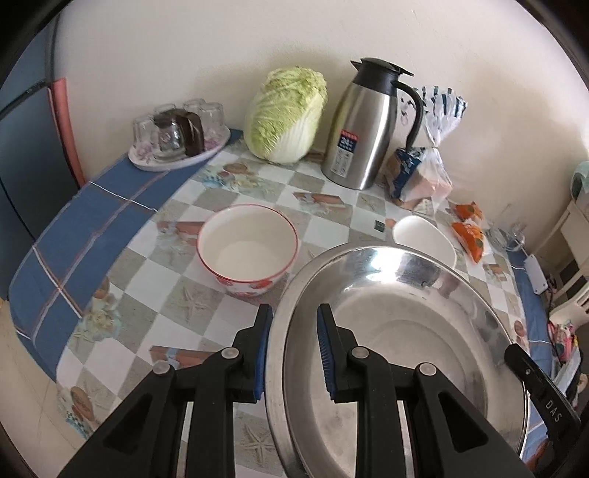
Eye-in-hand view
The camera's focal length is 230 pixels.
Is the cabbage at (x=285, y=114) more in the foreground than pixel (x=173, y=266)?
No.
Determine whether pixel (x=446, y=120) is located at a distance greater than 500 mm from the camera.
No.
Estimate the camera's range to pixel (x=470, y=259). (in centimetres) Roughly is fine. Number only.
38
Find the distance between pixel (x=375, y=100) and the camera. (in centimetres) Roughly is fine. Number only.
32
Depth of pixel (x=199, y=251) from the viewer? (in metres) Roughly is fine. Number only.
0.23
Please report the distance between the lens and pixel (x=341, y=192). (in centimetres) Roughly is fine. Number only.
43
